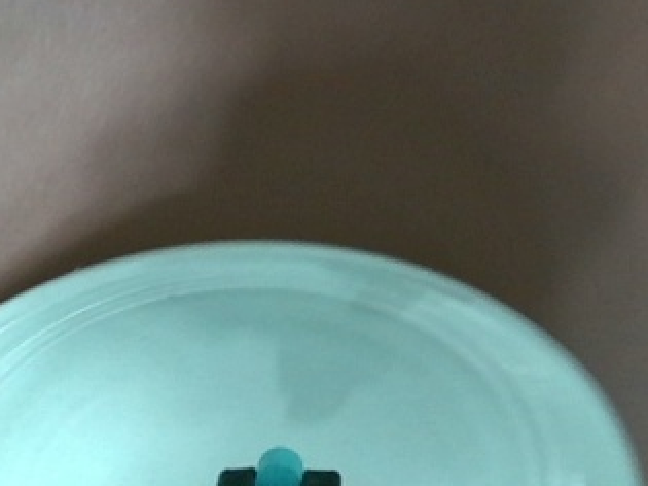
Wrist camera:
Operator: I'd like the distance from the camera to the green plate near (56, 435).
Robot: 7.6 inches
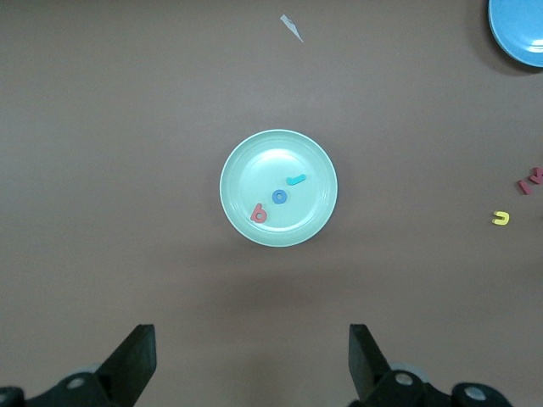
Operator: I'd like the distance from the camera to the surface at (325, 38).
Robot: 21.3 inches
